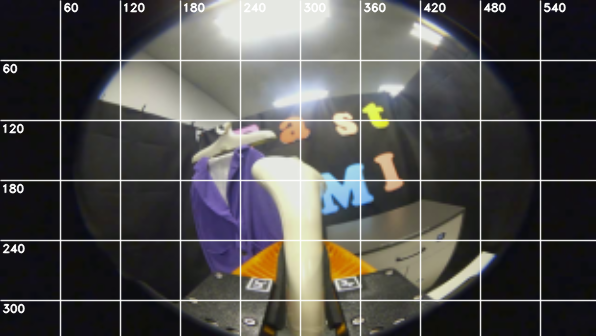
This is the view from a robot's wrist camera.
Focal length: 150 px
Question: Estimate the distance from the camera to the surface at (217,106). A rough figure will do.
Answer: 244 cm

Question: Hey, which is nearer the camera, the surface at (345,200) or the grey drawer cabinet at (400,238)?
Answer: the grey drawer cabinet at (400,238)

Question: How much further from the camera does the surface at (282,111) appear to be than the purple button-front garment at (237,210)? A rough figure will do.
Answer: 74 cm

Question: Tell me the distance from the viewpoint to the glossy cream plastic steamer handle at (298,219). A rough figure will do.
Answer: 12 cm

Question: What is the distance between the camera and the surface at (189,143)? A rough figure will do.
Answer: 112 cm

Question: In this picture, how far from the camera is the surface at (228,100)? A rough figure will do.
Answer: 260 cm

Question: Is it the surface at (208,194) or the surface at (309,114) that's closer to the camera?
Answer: the surface at (208,194)

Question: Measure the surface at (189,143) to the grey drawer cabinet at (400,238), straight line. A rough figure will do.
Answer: 165 cm

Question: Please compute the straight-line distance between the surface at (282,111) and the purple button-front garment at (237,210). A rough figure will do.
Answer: 103 cm

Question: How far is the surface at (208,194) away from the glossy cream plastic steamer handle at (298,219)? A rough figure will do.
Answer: 44 cm

